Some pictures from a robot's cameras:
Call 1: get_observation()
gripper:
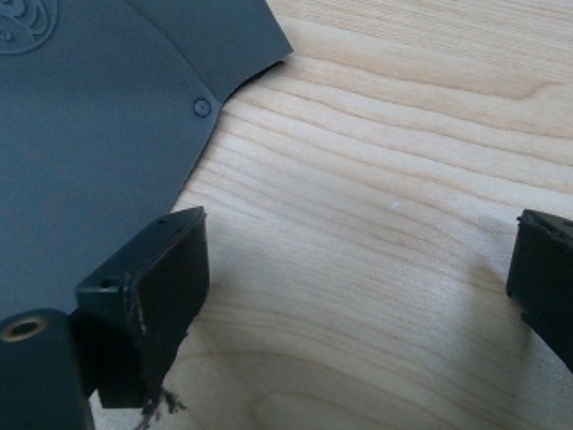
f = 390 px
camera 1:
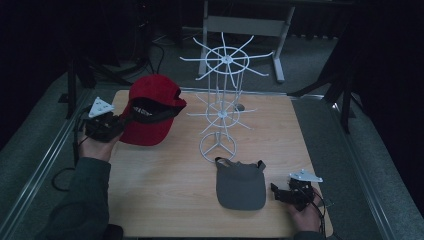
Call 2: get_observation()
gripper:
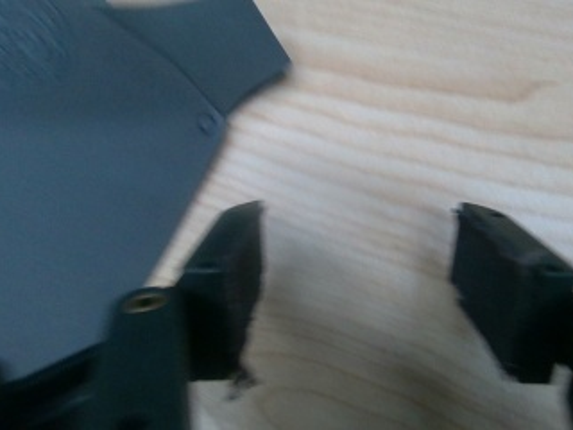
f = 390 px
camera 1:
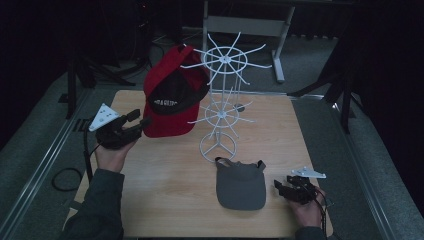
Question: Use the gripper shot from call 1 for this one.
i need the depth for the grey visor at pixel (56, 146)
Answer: Somewhere near 4 in.

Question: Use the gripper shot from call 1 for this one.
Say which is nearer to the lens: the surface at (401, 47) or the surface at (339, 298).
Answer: Closer: the surface at (339, 298)

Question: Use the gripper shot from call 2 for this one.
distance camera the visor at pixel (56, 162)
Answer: The visor at pixel (56, 162) sits about 4 in away.

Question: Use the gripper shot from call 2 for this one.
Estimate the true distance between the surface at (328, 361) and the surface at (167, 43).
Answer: About 4 in apart.

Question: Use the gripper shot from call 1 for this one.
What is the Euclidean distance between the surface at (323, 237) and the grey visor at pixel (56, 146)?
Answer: Around 3 in, point to point.

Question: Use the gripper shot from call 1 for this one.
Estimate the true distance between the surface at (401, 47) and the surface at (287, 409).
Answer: Roughly 5 in.

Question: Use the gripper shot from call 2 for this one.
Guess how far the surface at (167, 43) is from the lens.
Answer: About 5 in.

